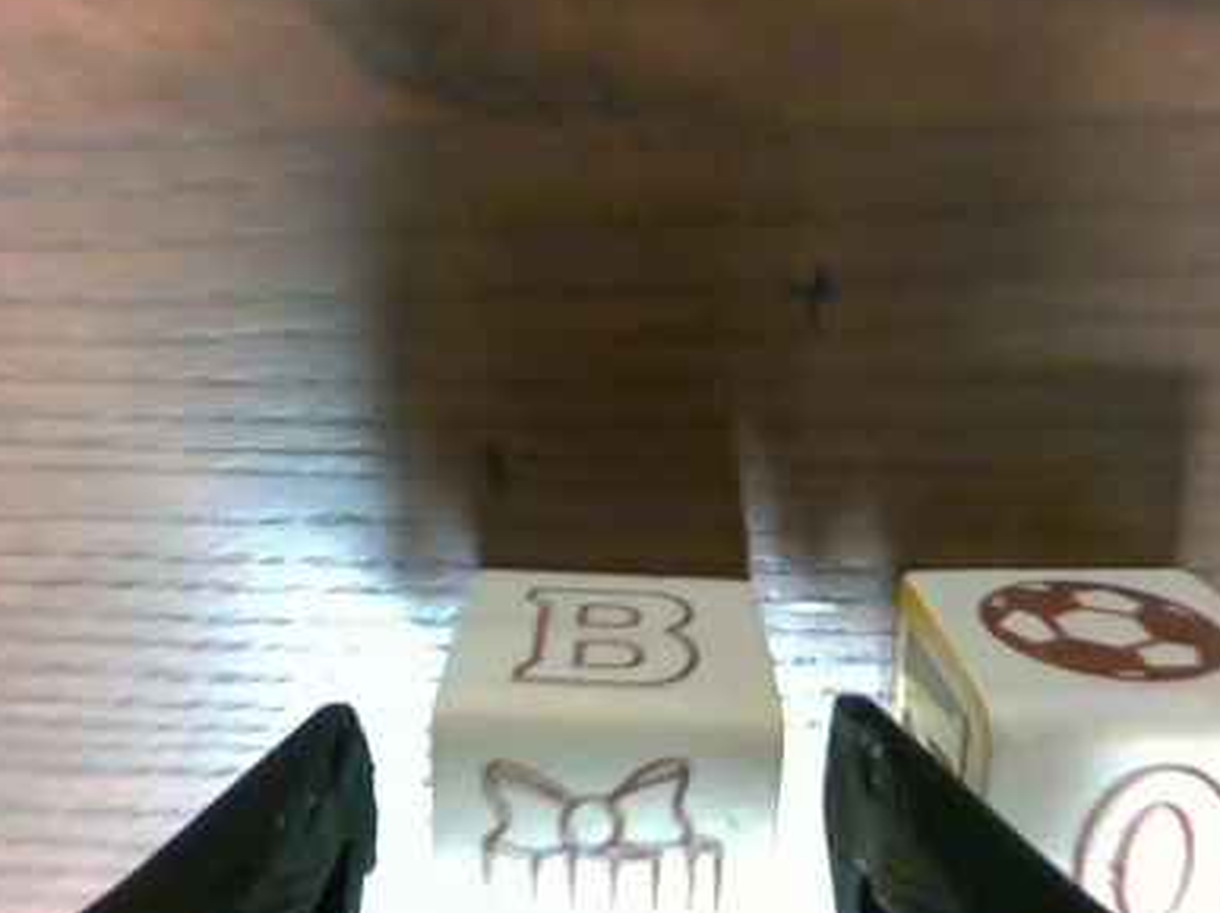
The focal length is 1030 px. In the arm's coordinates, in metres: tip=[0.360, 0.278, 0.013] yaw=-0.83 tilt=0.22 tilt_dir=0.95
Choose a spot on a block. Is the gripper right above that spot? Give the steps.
Block: at (1139, 728)
Going straight down, the gripper lands at: (576, 789)
Error right in the image ≈ 0.045 m
Error up in the image ≈ 0.013 m
Image right, in the arm's axes = (cos(yaw), sin(yaw)) = (cos(-0.83), sin(-0.83)) = (0.675, -0.738)
Image up, in the arm's axes = (-sin(yaw), cos(yaw)) = (0.738, 0.675)
Move = error right · image right + error up · image up = 0.045 · (0.675, -0.738) + 0.013 · (0.738, 0.675) = (0.040, -0.024) m
Target = tip + move = (0.360, 0.278) + (0.040, -0.024) = (0.400, 0.254) m
Distance to move = √(0.040² + (-0.024)²) = 0.047 m
Lined up (within 0.02 m)? 0.047 ≥ 0.02, so no
